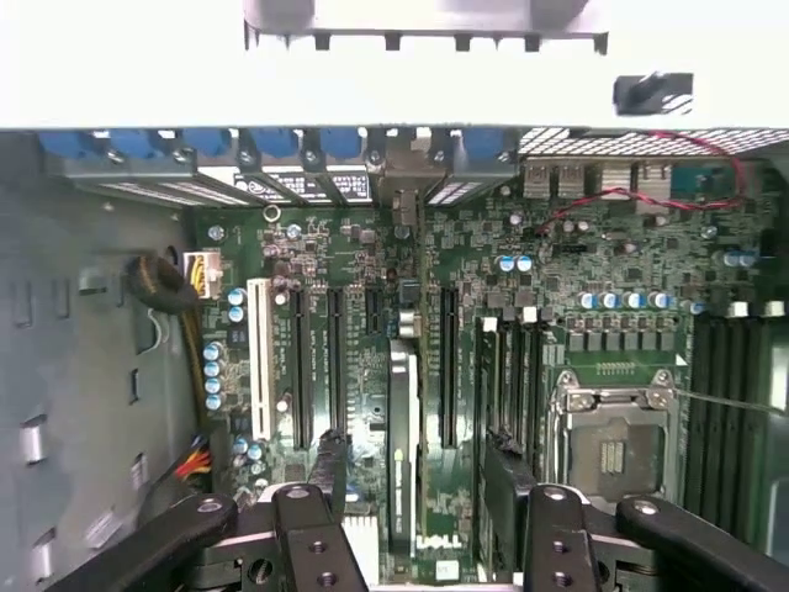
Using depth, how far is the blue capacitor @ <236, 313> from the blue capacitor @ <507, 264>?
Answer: 14.7 cm
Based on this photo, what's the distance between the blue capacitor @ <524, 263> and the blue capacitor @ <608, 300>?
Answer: 5.2 cm
